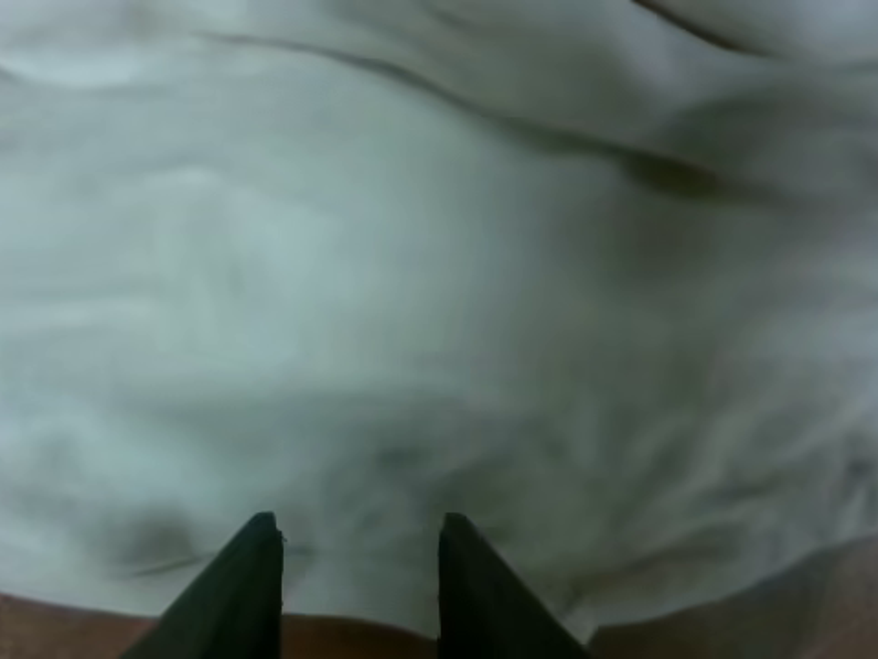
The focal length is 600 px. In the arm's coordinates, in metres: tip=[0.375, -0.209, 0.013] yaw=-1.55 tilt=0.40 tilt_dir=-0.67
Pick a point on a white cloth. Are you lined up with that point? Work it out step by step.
White cloth: pixel (361, 266)
Where the gripper would land: (329, 482)
Error right in the picture ≈ 0.006 m
Error up in the picture ≈ 0.043 m
Picture right, in the arm's axes = (cos(yaw), sin(yaw)) = (cos(-1.55), sin(-1.55)) = (0.021, -1.000)
Picture up, in the arm's axes = (-sin(yaw), cos(yaw)) = (1.000, 0.021)
Move = error right × picture right + error up × picture up = 0.006 × (0.021, -1.000) + 0.043 × (1.000, 0.021) = (0.043, -0.005) m
New position = tip + move = (0.375, -0.209) + (0.043, -0.005) = (0.418, -0.214) m
Distance to move = √(0.043² + (-0.005)²) = 0.043 m
Lined up (within 0.02 m)? 0.043 ≥ 0.02, so no
